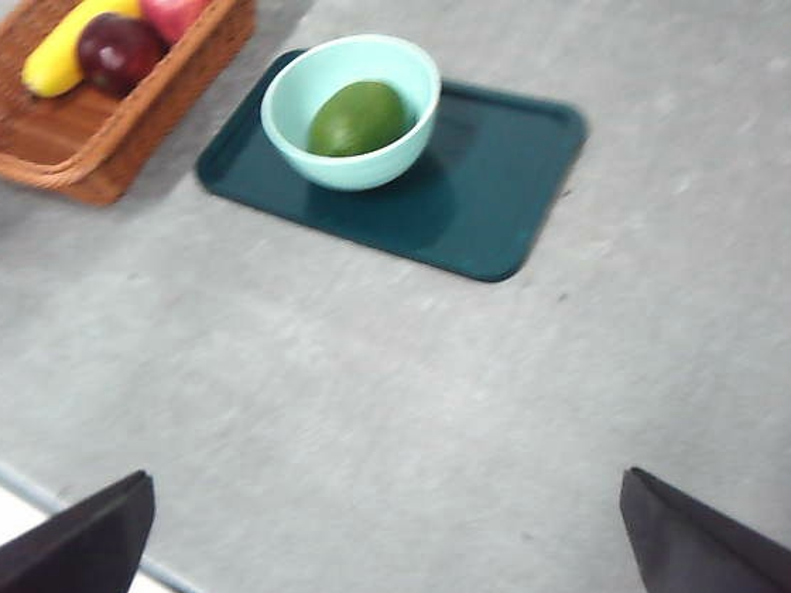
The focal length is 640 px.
The fingertips would draw even with the basket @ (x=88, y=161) after a forward move of 345 mm.
Lining my fingers up with the basket takes a sideways move of 203 mm left.
Relative to my fingers, the dark tray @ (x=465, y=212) is on my right.
The fingertips would draw even with the pale teal ceramic bowl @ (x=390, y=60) after a forward move of 390 mm.
The forward distance from the fingertips along the gripper's axis to the dark tray is 340 mm.
